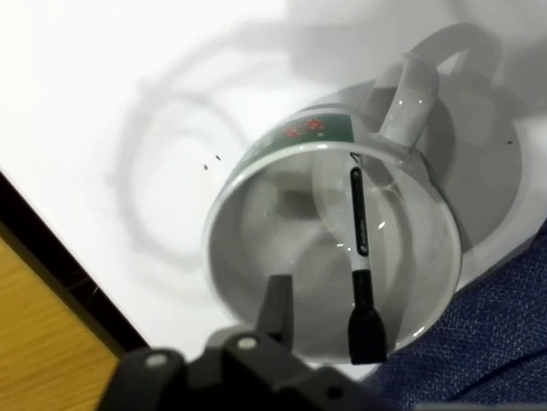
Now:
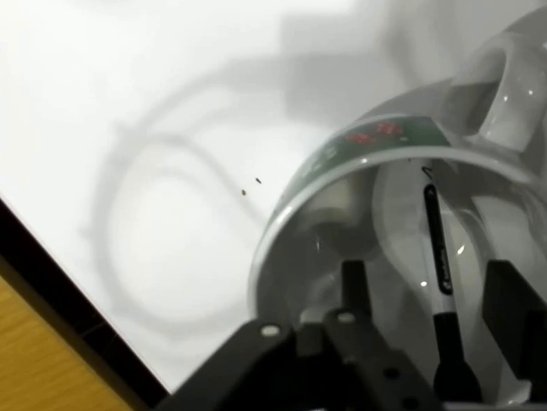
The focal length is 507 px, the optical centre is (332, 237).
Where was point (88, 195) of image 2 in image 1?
[71, 165]
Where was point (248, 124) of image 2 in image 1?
[208, 110]
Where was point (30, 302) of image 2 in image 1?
[20, 254]
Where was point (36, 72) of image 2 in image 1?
[26, 59]
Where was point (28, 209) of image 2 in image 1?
[19, 175]
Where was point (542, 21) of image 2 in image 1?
[449, 36]
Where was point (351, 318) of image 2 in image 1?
on the gripper
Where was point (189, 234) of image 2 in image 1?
[158, 201]
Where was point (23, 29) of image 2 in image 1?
[16, 22]
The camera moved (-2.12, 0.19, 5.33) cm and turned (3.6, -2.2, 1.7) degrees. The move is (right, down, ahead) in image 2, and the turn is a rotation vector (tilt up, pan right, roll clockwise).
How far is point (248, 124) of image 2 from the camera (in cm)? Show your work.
Same point in image 1: (208, 110)
Lens distortion: small
Corrected for the turn = (208, 110) rotated by (-3.6, 2.2, -1.7) degrees = (227, 148)
Disparity in y = 148 - 124 = 24 px
Pixels from centre = 148 - 237 = -89 px
Depth = (focal length · move down - pixels from centre · move ahead) / disparity = (507 · 0.19 - (-89) · 5.33) / 24 = (96.33 - (-474.37)) / 24 = 570.7 / 24 = 23.8 cm
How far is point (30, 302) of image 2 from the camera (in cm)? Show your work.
Same point in image 1: (20, 254)
Lens distortion: small
Corrected for the turn = (20, 254) rotated by (-3.6, 2.2, -1.7) degrees = (46, 294)
Disparity in x = 46 - 30 = 16 px
Pixels from centre = 46 - 332 = -286 px
Depth = (focal length · move right - pixels from centre · move ahead) / disparity = (507 · (-2.12) - (-286) · 5.33) / 16 = (-1074.84 - (-1524.38)) / 16 = 449.54 / 16 = 28.1 cm
